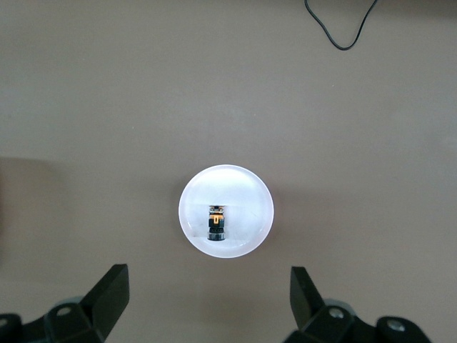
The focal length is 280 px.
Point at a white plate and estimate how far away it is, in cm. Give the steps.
Position in the image: (232, 187)
Edges: (178, 211), (273, 211)
Size in the image = 273 - 178 = 95 px
True size: about 18.6 cm
Depth = focal length * true size / size in the image = 280 * 18.6 / 95 = 54.8 cm
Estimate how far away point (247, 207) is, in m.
0.549
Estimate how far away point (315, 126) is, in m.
0.534
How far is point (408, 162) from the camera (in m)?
0.536
